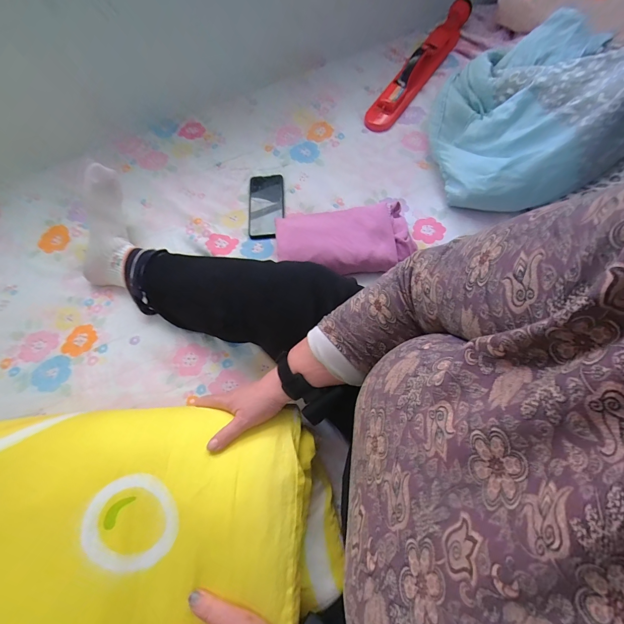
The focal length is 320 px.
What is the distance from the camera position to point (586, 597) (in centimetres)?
15.5

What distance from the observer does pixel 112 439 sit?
43.2 cm

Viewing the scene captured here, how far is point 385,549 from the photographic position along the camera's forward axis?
0.780 ft

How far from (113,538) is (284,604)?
0.705 feet

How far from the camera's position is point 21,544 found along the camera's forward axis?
0.38m

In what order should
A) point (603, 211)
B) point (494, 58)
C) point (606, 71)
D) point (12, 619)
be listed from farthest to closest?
1. point (494, 58)
2. point (606, 71)
3. point (12, 619)
4. point (603, 211)

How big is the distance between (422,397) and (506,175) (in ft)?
1.78

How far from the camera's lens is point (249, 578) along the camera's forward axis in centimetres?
37.9

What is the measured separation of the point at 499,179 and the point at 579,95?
15.9 centimetres

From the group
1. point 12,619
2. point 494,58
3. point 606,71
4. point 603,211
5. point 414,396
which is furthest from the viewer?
point 494,58

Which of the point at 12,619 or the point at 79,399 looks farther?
the point at 79,399

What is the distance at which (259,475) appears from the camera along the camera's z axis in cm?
40.7

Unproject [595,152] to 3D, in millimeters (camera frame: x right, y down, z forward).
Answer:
(472, -265, 534)

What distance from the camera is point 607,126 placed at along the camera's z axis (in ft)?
1.64

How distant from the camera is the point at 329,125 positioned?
0.79 m

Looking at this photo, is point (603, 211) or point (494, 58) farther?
point (494, 58)

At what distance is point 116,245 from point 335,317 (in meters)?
0.49

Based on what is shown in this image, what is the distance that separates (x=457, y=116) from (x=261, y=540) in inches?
33.60

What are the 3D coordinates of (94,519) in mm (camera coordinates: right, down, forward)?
(-262, 250, 386)

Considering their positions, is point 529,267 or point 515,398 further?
point 529,267

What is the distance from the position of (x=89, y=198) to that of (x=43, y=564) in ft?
1.91

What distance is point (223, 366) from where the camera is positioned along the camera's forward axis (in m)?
0.59

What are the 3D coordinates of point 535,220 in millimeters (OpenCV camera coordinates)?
(164, -68, 236)
